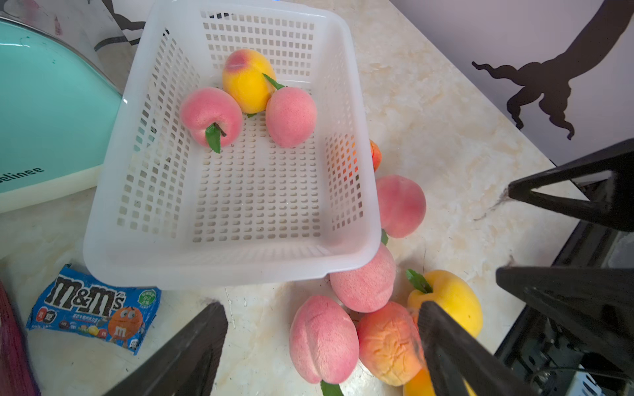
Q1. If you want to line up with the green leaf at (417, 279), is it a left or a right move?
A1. right

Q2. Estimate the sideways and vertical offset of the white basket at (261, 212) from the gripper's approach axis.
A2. left: 0.082 m; down: 0.079 m

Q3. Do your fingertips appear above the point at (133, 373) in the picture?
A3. yes

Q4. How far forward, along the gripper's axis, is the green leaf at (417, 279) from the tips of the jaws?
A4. 0.148 m

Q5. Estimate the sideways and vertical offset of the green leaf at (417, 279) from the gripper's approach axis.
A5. right: 0.129 m; down: 0.142 m

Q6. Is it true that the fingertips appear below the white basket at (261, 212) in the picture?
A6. yes

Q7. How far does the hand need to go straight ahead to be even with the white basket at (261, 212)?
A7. 0.203 m

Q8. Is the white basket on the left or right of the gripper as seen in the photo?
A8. left

